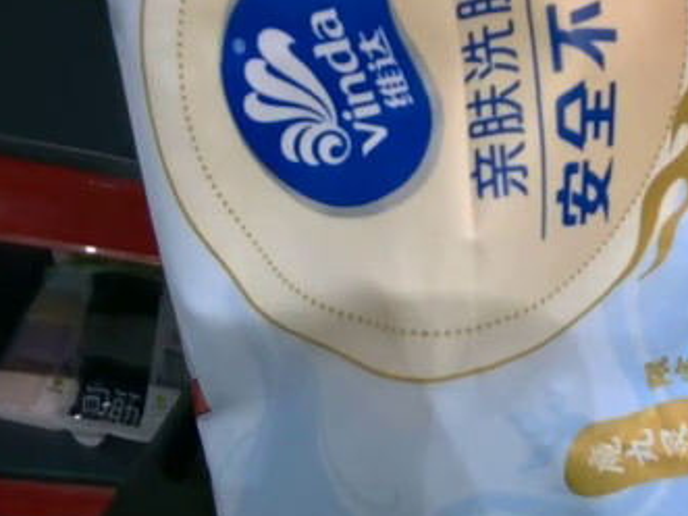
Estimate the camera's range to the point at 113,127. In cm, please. Around 35.0 cm.
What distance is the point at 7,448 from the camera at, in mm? About 658 mm from the camera.
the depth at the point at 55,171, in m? It's roughly 0.328 m from the lens.
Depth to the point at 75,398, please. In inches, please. Looks like 25.6 in.
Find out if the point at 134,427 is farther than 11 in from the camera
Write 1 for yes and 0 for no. 1
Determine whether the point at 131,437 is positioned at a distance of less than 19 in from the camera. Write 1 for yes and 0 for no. 0
